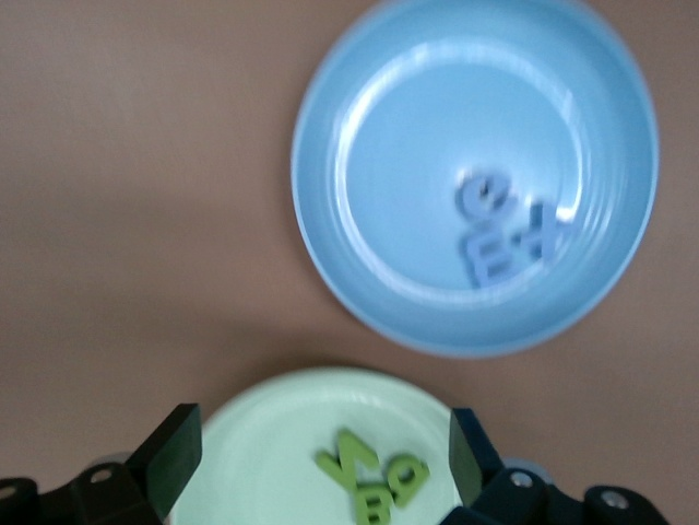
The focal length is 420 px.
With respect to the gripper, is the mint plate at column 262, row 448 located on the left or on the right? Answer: Left
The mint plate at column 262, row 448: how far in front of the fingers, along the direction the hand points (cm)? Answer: 9.6 centimeters
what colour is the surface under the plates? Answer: it's a brownish tan colour.
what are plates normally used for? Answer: serving and eating food
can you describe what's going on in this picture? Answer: two round plates, one blue and one pale green, sit on a brown surface with a few letter shapes on each. the blue plate holds bluish letters and the pale green one holds green letters. black gripper fingers poke in from the bottom, and the picture is a bit blurry.
